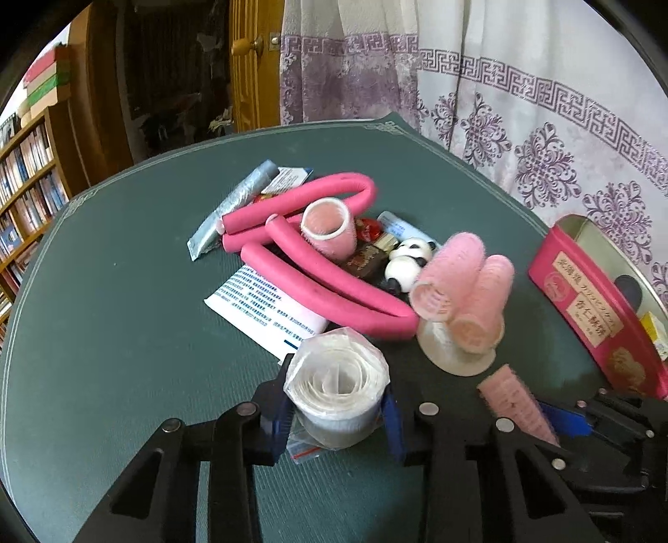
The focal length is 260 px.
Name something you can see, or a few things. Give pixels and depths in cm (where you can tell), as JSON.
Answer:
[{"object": "green table", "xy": [125, 292], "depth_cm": 18.7}, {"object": "bookshelf", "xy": [25, 200]}, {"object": "silver packet", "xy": [234, 204]}, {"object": "clear plastic bag", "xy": [336, 386]}, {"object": "wide pink roller", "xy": [328, 227]}, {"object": "patterned curtain", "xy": [543, 104]}]

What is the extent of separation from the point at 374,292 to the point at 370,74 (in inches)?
23.49

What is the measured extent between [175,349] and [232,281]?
0.216 ft

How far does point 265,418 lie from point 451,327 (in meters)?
0.109

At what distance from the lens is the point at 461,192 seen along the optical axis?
32.6 centimetres

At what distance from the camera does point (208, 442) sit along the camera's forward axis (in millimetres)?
65

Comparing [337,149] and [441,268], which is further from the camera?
[337,149]

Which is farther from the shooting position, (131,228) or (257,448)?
(131,228)

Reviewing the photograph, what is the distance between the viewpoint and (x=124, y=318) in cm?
17.0

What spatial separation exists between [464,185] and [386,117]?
33.1cm

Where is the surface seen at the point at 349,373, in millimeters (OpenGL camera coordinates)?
(5, -32, -99)

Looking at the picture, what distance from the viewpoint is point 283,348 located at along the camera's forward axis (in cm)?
15.1

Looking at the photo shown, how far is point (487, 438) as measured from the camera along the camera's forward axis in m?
0.063

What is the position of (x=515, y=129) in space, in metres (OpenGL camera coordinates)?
(0.289, 0.262, -0.286)

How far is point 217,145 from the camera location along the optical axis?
416 mm

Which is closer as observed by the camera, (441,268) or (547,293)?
(441,268)

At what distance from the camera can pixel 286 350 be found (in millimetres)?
151

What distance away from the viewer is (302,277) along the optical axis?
16.4cm
